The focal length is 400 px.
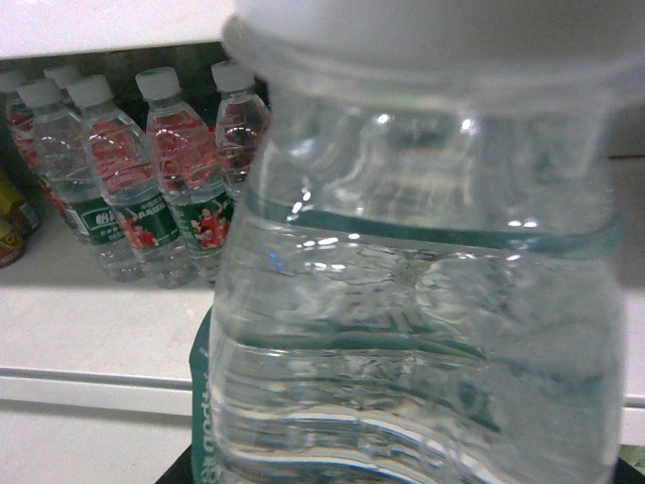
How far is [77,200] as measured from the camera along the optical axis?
40.8 cm

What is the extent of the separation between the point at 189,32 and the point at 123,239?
1.105 ft

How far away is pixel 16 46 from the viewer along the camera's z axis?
0.587 feet

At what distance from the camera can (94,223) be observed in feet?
1.393

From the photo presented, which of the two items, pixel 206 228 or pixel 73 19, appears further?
pixel 206 228

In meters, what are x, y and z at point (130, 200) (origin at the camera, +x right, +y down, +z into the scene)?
(-0.191, -0.050, 0.385)

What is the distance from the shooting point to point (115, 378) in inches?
14.88

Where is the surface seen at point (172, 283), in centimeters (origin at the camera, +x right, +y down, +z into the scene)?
(-17.8, 3.6, 45.8)

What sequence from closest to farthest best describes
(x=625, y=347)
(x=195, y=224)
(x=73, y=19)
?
(x=73, y=19) < (x=625, y=347) < (x=195, y=224)

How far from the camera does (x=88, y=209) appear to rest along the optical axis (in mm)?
415

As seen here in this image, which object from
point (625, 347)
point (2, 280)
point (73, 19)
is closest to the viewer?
point (73, 19)

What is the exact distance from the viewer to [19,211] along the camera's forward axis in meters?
0.563

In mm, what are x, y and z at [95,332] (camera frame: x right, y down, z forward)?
(-248, 85, 425)

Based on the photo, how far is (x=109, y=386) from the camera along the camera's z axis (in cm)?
37.4

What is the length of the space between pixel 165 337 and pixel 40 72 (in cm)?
28.9

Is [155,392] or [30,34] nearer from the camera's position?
[30,34]

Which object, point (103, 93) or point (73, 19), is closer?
point (73, 19)

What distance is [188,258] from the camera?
447 millimetres

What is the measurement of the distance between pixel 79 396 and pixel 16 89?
0.970 feet

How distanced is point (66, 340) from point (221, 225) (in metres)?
0.210

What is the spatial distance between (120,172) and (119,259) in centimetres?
13.1

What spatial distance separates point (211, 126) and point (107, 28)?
198mm

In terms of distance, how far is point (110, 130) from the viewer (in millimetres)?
358
